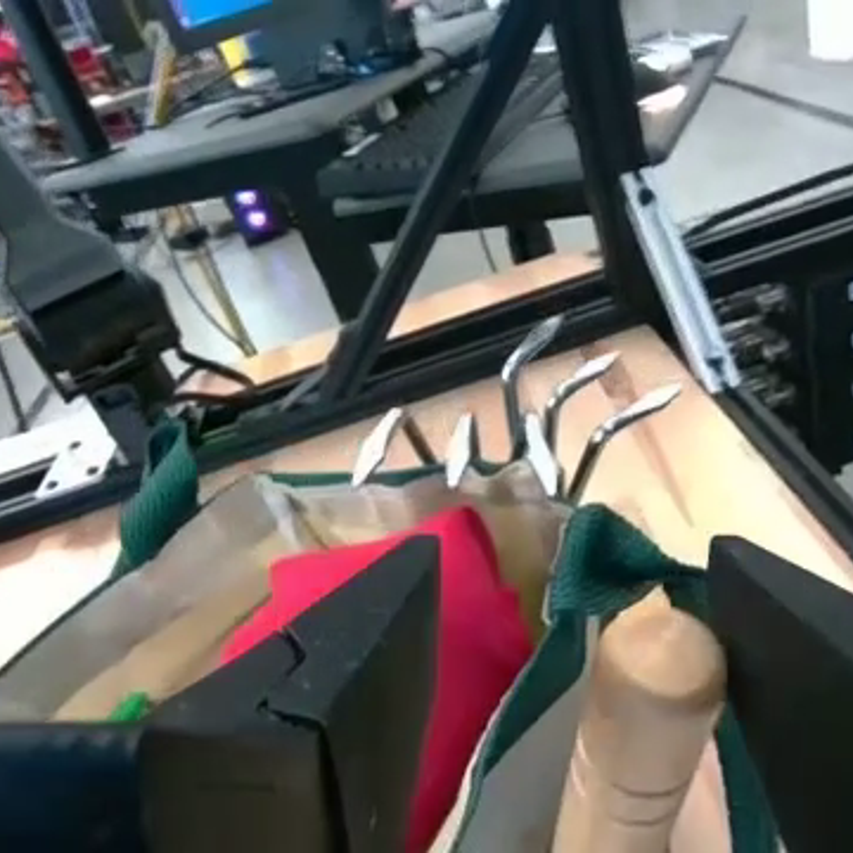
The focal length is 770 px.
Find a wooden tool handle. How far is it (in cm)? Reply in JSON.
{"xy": [655, 700], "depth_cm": 9.6}
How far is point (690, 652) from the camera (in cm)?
9.7
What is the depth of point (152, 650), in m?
0.207
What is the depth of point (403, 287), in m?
0.505
